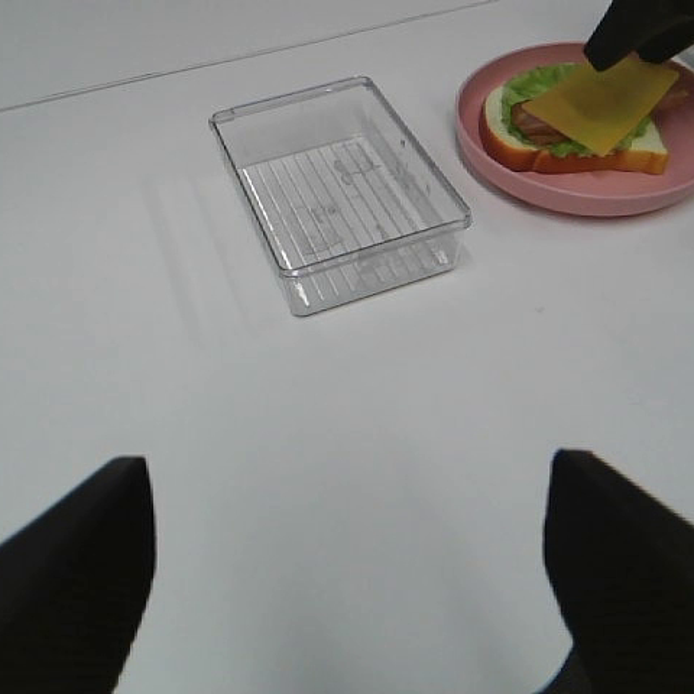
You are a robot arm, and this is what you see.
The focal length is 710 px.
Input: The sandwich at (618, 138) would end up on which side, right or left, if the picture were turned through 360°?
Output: Right
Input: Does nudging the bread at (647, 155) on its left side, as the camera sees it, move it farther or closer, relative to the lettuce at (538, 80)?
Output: Farther
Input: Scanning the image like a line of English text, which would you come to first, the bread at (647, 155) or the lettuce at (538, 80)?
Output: The lettuce
